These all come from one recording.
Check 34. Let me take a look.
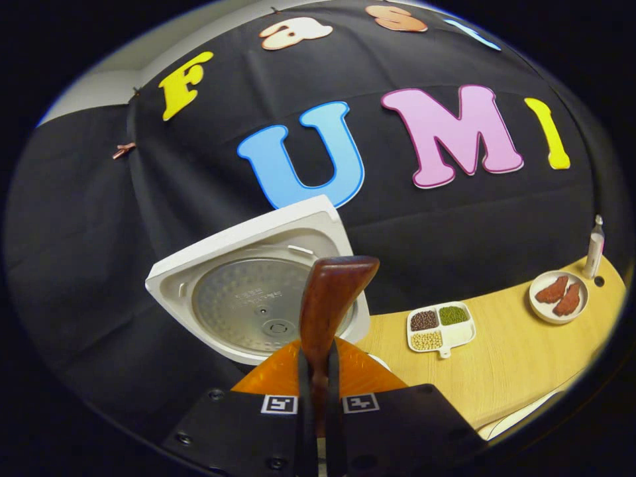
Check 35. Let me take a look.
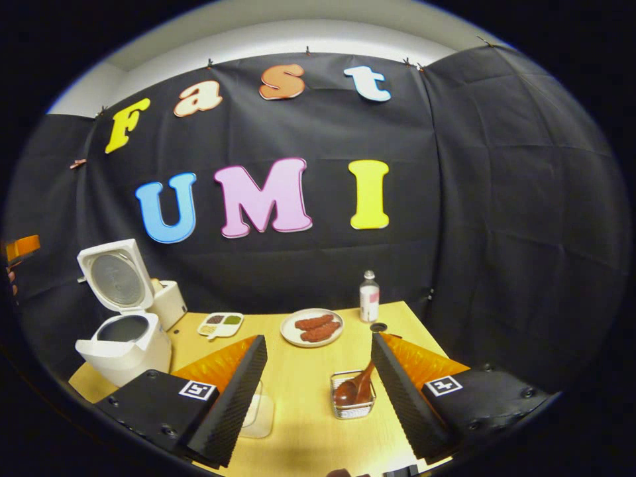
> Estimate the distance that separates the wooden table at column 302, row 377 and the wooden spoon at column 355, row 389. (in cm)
17.0
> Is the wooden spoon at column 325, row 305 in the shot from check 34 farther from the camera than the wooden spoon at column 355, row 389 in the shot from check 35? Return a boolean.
False
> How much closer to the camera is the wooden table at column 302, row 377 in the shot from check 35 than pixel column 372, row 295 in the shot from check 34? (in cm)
20.0
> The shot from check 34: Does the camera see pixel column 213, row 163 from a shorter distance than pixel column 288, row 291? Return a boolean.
False
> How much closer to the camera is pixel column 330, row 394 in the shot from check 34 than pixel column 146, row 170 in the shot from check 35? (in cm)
62.2
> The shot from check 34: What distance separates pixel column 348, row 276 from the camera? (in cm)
9.0
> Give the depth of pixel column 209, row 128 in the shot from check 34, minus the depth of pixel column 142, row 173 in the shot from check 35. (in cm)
-15.6
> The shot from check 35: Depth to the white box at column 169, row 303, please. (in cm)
65.7
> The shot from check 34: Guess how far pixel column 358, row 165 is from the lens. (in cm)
50.2
